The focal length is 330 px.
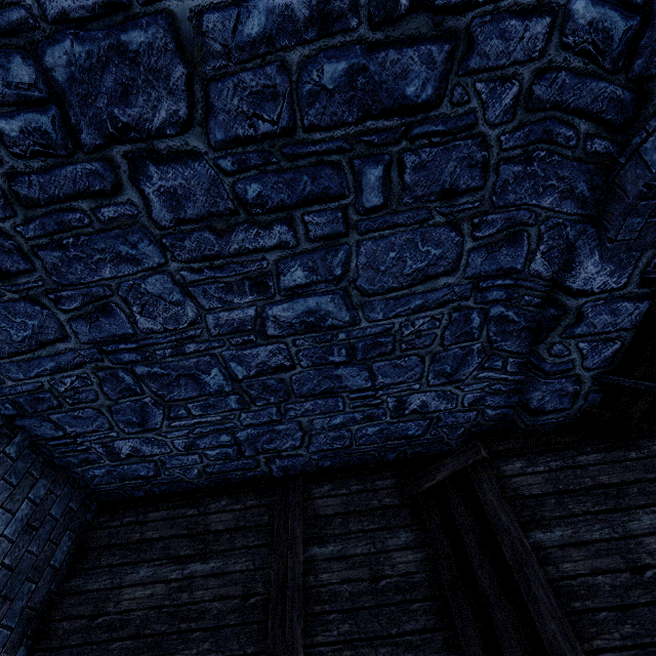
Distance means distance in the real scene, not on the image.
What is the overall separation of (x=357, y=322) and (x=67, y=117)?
8.14 ft

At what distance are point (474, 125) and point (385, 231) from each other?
88cm

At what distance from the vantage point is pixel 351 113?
6.90 feet

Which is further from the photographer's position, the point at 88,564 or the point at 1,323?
the point at 88,564

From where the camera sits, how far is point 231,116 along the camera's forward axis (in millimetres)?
2070

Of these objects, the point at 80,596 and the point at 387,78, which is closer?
the point at 387,78

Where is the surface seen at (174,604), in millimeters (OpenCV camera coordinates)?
(-1628, 2934, 3484)

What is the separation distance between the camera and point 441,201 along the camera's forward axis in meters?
2.47

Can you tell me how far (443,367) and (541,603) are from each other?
6.74 feet

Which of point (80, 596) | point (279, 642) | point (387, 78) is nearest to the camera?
point (387, 78)

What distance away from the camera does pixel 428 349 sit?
10.9ft

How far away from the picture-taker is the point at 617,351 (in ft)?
10.5

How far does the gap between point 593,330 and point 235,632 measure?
14.7 feet

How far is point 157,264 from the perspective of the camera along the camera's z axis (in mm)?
2605

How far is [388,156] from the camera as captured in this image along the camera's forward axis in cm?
226

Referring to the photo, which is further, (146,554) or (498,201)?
(146,554)

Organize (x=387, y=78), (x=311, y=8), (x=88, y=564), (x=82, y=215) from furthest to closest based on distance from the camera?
(x=88, y=564) → (x=82, y=215) → (x=387, y=78) → (x=311, y=8)

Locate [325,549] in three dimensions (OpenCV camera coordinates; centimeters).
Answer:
(-3, 249, 368)

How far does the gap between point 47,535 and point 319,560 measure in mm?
3091

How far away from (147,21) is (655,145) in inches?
121

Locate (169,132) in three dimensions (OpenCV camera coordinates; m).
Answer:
(-1.01, -1.25, 2.10)

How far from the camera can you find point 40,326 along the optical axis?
9.37ft

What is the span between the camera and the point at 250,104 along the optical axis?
6.70 ft
